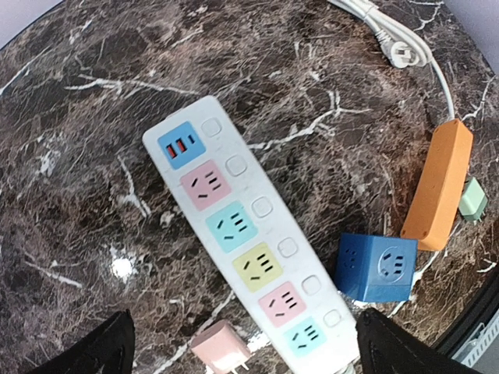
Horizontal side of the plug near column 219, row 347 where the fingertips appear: right
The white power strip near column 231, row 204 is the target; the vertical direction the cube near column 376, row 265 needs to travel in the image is up.
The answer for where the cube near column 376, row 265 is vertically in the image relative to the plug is up.
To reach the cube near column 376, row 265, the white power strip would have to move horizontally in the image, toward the right.
